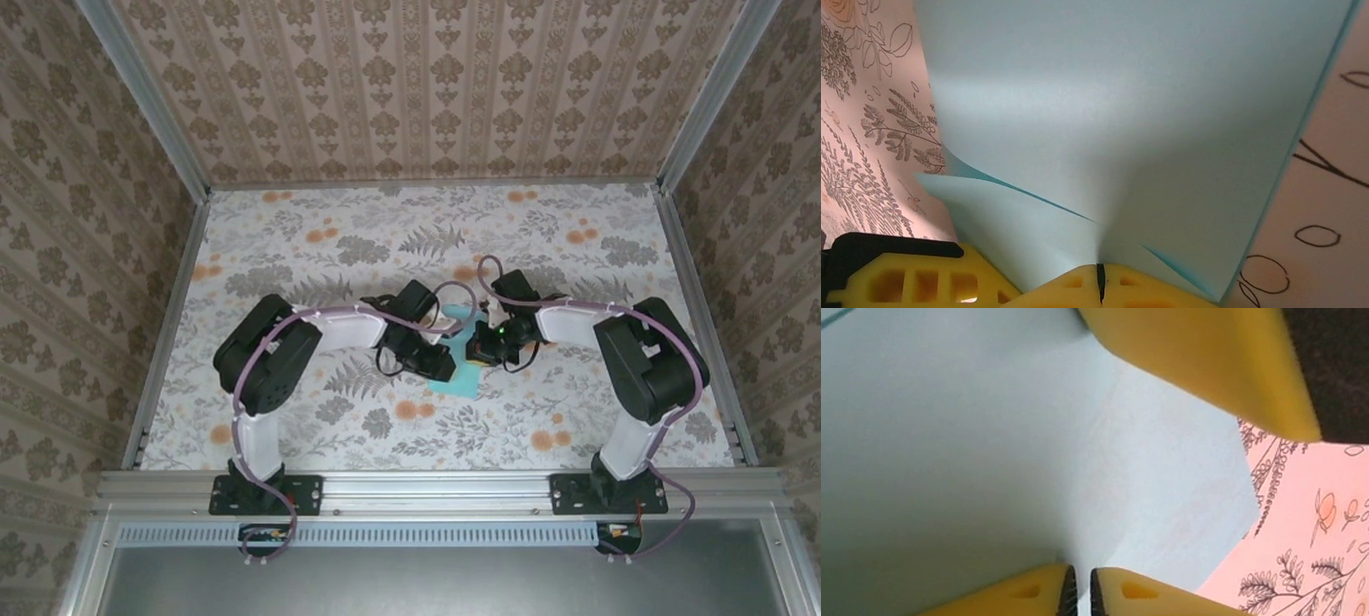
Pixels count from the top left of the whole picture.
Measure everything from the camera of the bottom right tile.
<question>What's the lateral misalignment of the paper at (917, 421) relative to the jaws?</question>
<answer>left by 2.4 centimeters</answer>
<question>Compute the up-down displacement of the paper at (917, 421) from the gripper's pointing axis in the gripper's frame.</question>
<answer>up by 3.9 centimeters</answer>
